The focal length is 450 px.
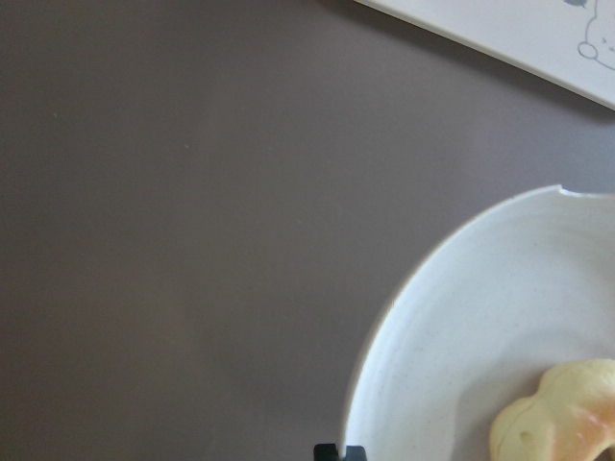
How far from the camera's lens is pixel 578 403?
172mm

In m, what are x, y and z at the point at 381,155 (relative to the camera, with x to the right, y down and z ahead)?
(0.048, -0.051, 0.290)

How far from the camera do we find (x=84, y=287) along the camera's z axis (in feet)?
0.78

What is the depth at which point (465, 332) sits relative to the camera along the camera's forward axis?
0.592 ft

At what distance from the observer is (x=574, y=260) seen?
7.58 inches

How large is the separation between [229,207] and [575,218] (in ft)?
0.57

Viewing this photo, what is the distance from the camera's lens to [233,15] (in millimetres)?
266

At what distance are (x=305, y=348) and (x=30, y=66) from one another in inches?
8.57

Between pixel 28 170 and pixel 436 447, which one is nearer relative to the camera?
pixel 436 447

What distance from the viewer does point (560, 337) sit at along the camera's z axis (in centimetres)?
19.3

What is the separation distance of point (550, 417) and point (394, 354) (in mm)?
66

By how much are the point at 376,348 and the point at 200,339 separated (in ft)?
0.41

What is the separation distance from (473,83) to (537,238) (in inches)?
6.53

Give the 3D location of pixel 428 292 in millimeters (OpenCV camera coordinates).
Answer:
(46, 23, 172)

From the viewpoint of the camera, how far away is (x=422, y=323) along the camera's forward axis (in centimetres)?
17.3

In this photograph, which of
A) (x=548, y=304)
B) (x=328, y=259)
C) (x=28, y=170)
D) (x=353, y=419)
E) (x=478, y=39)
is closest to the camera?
(x=353, y=419)

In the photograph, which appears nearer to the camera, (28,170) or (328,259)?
(28,170)

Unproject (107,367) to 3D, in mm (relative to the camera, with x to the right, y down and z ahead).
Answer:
(-108, 72, 241)

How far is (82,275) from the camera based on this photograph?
23.9 centimetres

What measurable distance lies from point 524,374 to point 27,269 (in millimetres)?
244

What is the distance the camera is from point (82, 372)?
23.7 cm

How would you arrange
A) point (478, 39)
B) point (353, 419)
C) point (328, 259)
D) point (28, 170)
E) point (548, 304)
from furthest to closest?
point (478, 39) → point (328, 259) → point (28, 170) → point (548, 304) → point (353, 419)

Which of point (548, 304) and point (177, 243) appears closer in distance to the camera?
point (548, 304)
